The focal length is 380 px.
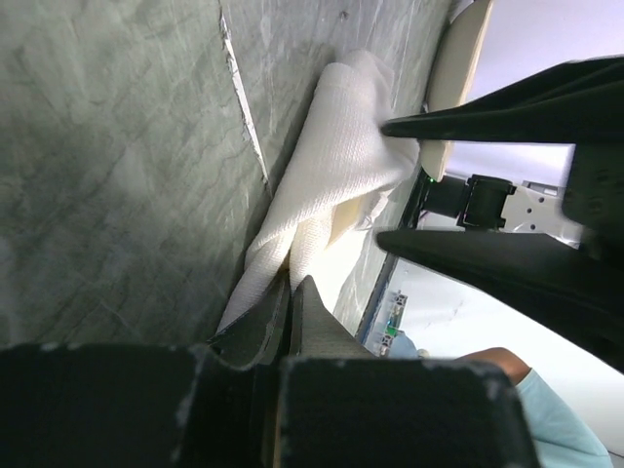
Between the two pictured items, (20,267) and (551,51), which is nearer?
(20,267)

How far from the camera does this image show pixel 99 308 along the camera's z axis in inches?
2.92

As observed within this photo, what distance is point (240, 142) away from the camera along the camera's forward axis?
4.04 inches

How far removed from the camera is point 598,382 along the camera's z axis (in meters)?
1.509

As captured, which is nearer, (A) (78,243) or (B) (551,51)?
(A) (78,243)

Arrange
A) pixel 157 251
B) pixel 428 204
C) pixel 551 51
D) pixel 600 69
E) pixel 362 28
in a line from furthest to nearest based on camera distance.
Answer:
pixel 551 51 > pixel 428 204 > pixel 362 28 > pixel 600 69 > pixel 157 251

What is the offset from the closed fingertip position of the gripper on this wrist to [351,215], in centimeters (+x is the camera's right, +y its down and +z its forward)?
(2.2, -2.6, 0.1)

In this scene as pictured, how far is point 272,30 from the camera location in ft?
0.332

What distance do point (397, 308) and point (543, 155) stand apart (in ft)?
1.622

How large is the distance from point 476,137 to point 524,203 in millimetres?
450

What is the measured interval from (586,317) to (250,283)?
0.333 ft

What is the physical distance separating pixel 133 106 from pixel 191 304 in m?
0.056

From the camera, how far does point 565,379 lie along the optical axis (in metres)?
1.593

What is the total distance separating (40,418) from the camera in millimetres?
30

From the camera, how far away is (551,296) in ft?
0.379

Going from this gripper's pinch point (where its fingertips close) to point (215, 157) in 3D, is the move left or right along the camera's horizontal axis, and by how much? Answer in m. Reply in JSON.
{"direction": "left", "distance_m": 0.018}

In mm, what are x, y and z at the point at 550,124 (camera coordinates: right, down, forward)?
(67, -31, 105)

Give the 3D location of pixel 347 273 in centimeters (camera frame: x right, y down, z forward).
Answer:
(1.9, 1.9, 19.5)

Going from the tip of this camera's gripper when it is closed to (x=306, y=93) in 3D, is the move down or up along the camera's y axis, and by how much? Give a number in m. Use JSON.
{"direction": "up", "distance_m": 0.067}

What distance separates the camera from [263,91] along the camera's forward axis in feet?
0.348

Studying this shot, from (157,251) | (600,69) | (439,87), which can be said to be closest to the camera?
(157,251)

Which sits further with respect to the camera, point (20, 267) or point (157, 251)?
point (157, 251)

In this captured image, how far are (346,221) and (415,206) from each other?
17.92 inches

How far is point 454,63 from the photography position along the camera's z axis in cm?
36.7

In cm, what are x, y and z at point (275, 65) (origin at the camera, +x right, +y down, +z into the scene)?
(-1.0, -4.8, 10.7)

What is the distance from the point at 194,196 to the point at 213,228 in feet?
0.045

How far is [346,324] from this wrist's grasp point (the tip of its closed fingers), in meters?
0.225
